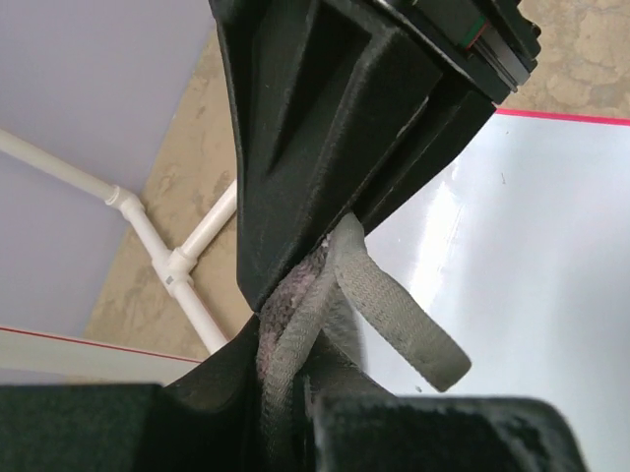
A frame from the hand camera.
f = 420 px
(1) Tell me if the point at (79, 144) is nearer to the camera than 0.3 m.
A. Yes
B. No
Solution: B
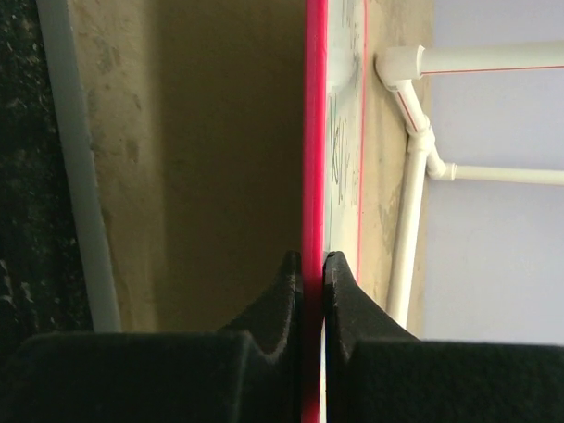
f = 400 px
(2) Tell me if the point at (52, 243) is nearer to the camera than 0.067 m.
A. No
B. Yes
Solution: A
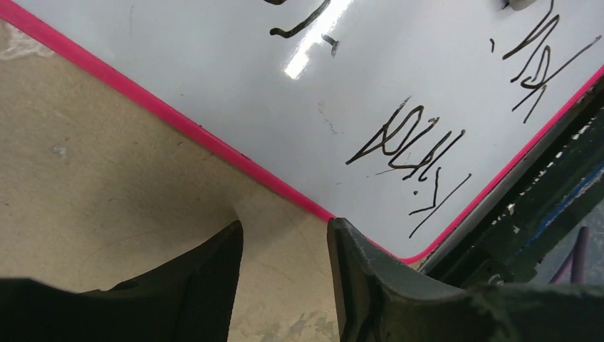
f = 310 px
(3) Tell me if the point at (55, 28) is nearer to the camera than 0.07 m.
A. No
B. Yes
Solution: A
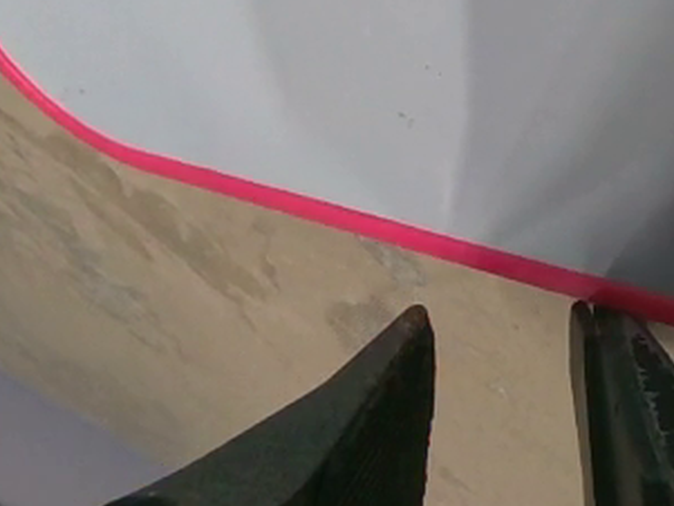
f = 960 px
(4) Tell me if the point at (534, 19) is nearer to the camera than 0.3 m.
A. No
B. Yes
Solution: B
